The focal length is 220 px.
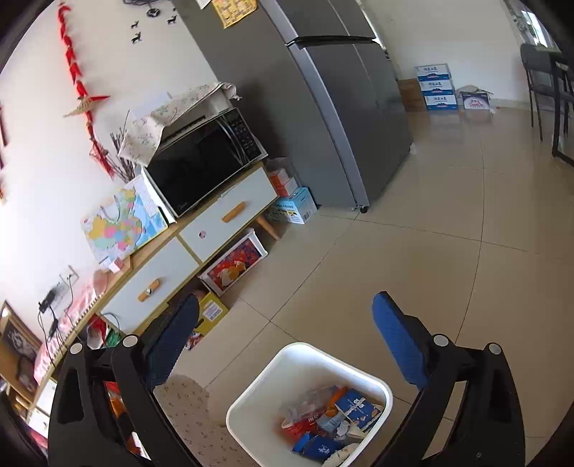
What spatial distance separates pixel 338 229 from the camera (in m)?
1.01

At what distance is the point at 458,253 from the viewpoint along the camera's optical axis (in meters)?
0.59

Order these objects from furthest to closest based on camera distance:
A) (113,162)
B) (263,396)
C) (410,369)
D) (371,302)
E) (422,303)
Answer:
(113,162), (371,302), (422,303), (263,396), (410,369)

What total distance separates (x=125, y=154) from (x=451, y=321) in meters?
1.13

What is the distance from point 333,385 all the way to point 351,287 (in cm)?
36.7

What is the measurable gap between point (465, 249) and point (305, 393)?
2.213 feet

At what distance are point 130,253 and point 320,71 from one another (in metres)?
1.09

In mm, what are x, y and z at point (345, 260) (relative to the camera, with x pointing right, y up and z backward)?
(226, -102, -840)

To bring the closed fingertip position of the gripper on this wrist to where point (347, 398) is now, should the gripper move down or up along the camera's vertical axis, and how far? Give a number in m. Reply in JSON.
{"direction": "down", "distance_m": 0.320}

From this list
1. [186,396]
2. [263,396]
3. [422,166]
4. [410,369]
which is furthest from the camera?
[422,166]

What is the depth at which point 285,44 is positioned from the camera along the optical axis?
0.61 metres

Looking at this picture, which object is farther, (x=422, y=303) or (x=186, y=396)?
(x=422, y=303)

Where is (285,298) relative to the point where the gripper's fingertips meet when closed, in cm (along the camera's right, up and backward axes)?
(-1.0, -20.9, -69.8)

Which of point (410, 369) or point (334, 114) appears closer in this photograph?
point (410, 369)

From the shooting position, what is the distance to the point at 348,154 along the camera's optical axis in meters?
0.83

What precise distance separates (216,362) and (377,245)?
0.77 m

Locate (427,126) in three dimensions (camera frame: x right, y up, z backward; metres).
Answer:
(1.241, 0.952, -1.499)

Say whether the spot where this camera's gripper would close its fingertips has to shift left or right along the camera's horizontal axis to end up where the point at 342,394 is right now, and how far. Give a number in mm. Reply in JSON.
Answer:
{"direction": "right", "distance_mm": 121}

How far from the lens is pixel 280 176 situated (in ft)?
3.60

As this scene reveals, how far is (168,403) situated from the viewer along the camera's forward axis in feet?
1.04

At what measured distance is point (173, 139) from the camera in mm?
678

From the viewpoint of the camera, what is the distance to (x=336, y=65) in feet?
2.28

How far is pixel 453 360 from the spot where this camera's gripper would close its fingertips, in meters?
0.10

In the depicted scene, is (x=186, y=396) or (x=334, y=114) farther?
(x=334, y=114)

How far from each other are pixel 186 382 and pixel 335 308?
517 millimetres

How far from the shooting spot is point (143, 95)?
77.8cm

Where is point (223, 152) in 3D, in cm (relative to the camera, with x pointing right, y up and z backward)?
(-25.4, 32.8, -81.7)
